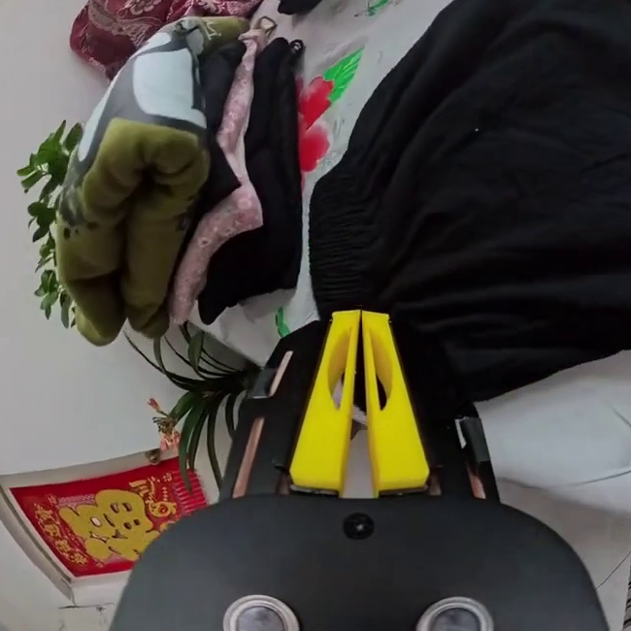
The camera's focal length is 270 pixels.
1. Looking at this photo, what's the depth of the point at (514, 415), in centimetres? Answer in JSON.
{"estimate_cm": 12.7}
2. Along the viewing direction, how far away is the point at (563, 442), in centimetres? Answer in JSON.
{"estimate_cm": 10.3}
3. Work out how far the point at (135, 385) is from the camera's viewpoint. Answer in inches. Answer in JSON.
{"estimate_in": 36.6}
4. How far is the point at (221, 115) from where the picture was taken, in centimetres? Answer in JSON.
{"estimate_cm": 17.5}
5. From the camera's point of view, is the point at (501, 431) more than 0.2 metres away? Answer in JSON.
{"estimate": false}
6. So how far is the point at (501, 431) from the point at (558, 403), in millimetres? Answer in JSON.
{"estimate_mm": 41}
